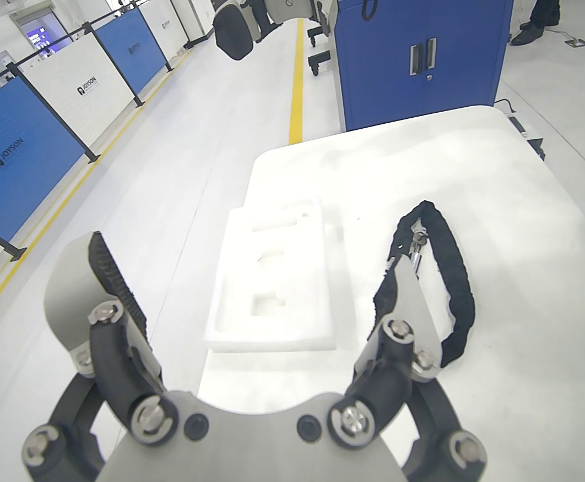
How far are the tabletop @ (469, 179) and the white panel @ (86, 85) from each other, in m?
4.153

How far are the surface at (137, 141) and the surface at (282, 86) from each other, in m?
1.751

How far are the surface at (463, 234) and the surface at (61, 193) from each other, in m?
3.552

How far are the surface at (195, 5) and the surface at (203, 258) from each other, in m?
5.695

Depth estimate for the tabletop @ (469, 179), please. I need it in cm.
52.8

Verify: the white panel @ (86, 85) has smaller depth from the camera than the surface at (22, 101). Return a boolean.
False

